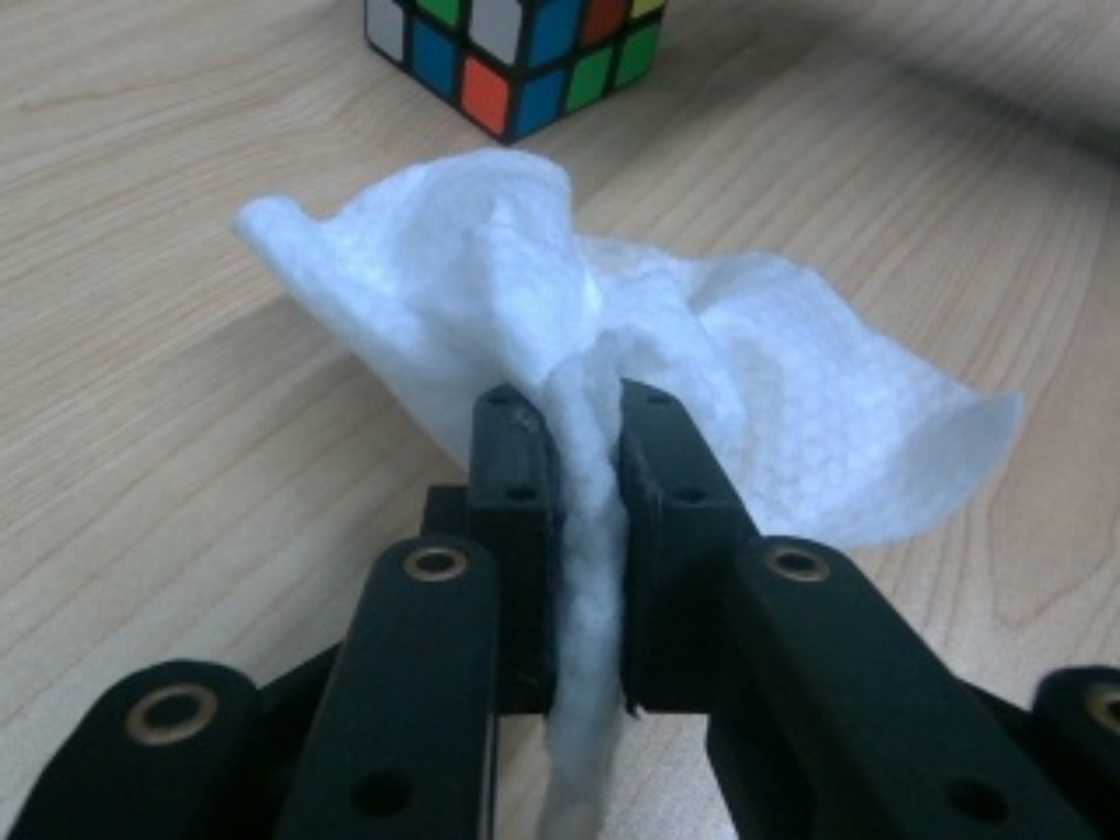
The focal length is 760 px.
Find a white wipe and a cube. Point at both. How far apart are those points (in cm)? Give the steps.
White wipe: pixel (470, 295), depth ~ 9.8 cm
Cube: pixel (519, 61), depth ~ 17.2 cm
Gap in the image plane ~ 6.6 cm
Depth gap = 17.2 - 9.8 = 7.4 cm
Total distance = sqrt(gap in the image plane**2 + depth gap**2) = sqrt(6.6**2 + 7.4**2) = 9.9 cm
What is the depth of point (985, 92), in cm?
23.9
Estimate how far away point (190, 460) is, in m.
0.128
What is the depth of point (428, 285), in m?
0.103
